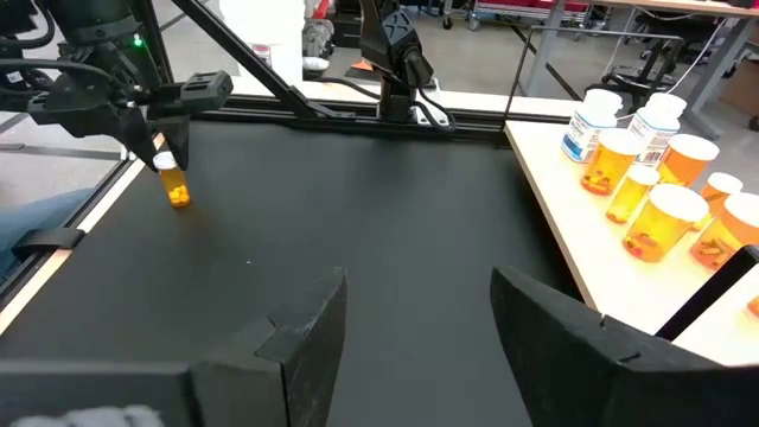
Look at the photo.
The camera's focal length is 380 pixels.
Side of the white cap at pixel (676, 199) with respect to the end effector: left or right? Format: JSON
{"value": "right"}
